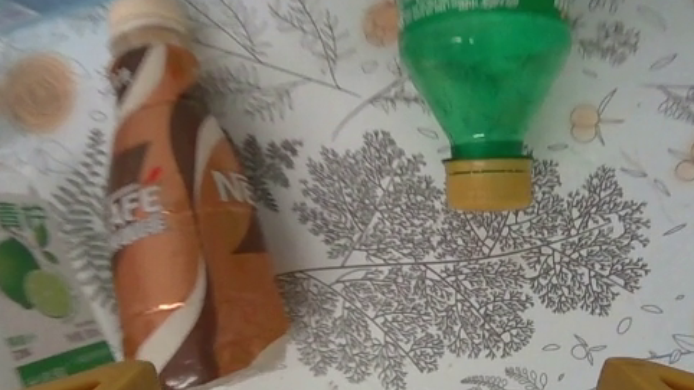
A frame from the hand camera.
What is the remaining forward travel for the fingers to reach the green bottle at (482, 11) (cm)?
About 11 centimetres
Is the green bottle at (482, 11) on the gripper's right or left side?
Right
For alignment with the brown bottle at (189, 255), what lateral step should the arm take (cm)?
Left: 7 centimetres
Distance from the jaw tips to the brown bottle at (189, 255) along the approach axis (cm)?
About 10 centimetres
